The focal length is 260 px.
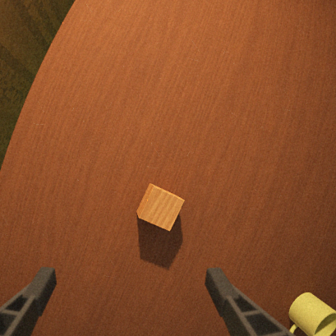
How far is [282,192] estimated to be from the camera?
40.7cm

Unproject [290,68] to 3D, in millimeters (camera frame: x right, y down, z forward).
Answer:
(224, -179, 405)

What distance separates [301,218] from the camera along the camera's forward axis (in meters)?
0.418

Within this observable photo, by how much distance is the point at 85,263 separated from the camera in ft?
1.145

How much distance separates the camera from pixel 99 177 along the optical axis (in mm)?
350

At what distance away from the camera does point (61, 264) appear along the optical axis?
13.47 inches

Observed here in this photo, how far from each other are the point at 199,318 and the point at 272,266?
157 millimetres

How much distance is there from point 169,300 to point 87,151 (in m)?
0.269

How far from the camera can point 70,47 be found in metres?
0.335

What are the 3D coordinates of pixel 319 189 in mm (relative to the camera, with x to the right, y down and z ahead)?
(285, 35, 424)

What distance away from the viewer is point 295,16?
1.340ft

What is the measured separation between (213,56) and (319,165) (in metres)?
0.270

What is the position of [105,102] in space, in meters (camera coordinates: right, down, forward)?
(-0.087, -0.094, 0.348)

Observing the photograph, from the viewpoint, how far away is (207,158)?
1.242 feet

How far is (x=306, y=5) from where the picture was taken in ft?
1.362
